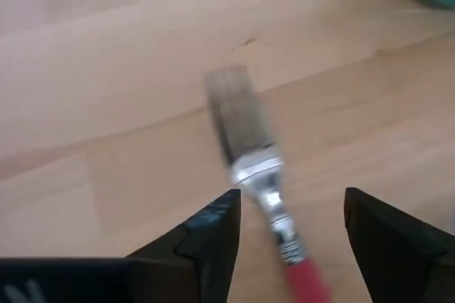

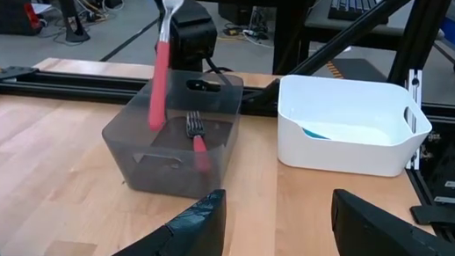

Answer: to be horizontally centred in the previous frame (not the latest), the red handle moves left.
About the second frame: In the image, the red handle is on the left.
